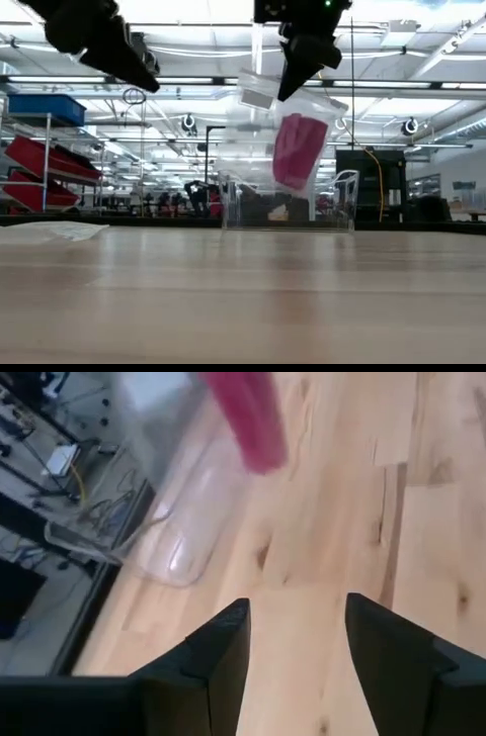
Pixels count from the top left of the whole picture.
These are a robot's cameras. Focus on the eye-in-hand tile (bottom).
To line the gripper up with the pink roll near (250, 423), it needs to move 2.4 cm left.
In the wrist camera frame, the gripper points at the pink roll near (250, 423) by going up.
Measured along the approach axis, the fingertips are short of the pink roll near (250, 423) by 17.8 cm.
